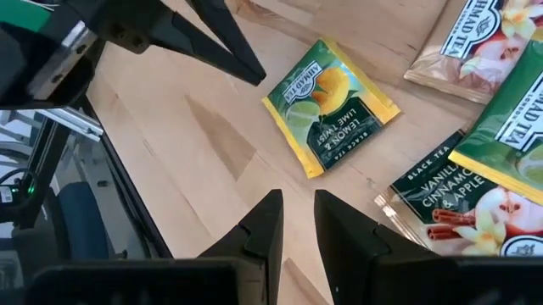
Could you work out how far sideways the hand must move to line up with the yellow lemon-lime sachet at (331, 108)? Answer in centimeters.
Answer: 2.3 cm to the right
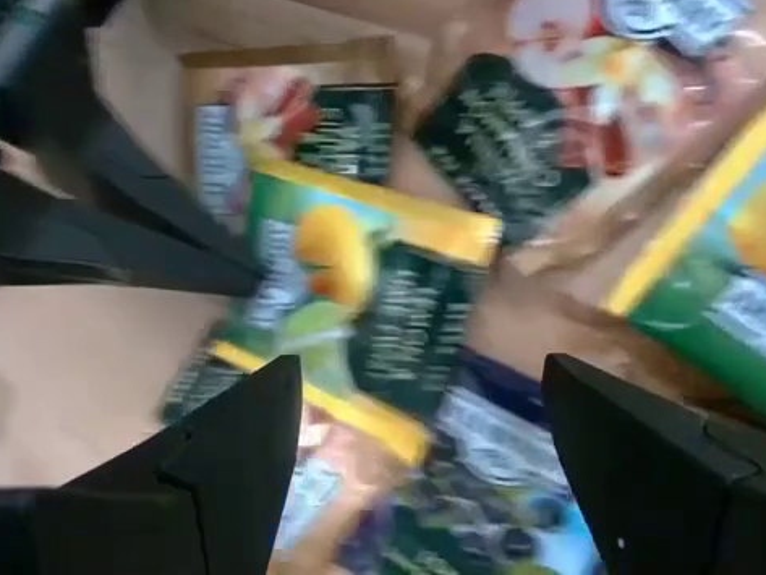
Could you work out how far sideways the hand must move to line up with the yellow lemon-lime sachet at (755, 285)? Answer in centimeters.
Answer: 6.2 cm to the right
